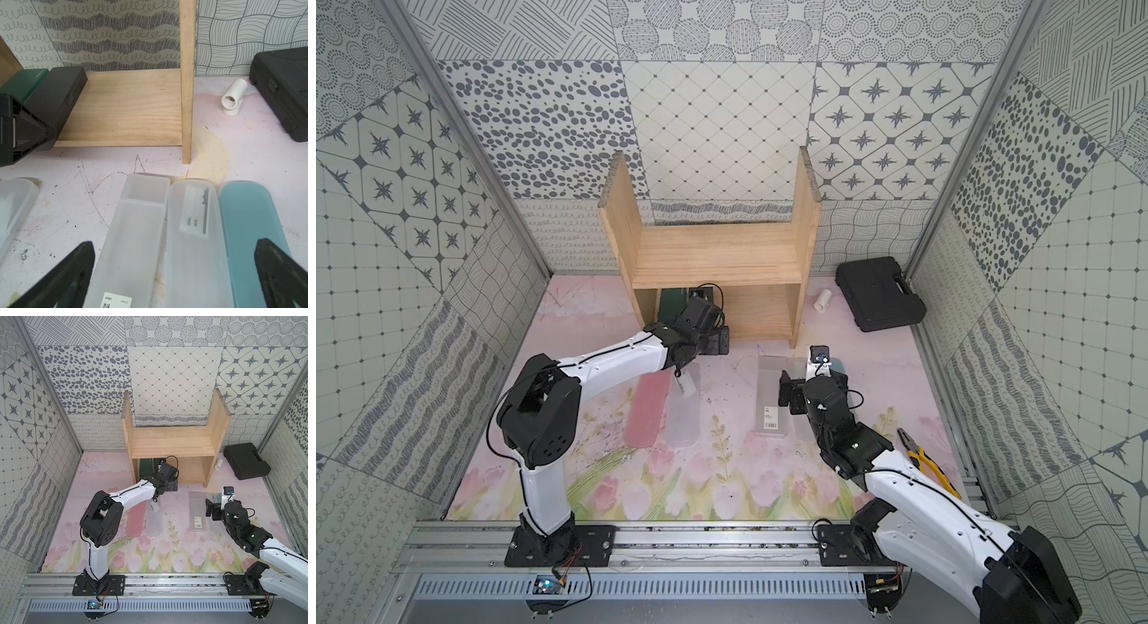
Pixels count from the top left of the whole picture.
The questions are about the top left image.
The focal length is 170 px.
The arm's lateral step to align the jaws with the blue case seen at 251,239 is 0.102 metres to the right.
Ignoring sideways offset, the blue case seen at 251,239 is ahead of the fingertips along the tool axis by 0.091 metres.
